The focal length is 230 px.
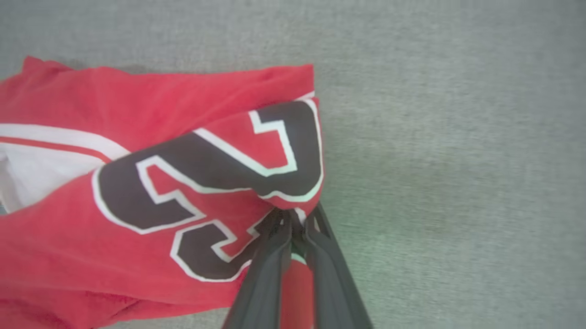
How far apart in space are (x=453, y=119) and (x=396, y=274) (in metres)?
0.101

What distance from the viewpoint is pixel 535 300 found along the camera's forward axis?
12.9cm

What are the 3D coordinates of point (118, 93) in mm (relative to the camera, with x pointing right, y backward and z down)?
(-104, -133, -42)

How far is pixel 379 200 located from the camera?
0.138 metres

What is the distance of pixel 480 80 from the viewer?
0.136 meters

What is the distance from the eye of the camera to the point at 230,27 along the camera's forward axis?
0.479 ft

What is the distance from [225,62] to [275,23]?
4.1cm

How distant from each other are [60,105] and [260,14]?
132mm

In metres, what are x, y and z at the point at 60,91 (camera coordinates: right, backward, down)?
(-0.137, -0.127, -0.043)

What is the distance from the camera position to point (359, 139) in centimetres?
13.8

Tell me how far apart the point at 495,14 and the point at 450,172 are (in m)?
0.107

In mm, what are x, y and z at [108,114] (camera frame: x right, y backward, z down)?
(-109, -132, -29)

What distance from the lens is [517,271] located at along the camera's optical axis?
131mm

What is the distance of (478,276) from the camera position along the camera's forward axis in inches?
5.21

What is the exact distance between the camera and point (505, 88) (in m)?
0.135

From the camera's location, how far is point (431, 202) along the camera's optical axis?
5.33 inches

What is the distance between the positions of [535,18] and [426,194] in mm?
138

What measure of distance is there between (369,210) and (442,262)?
2.11 inches
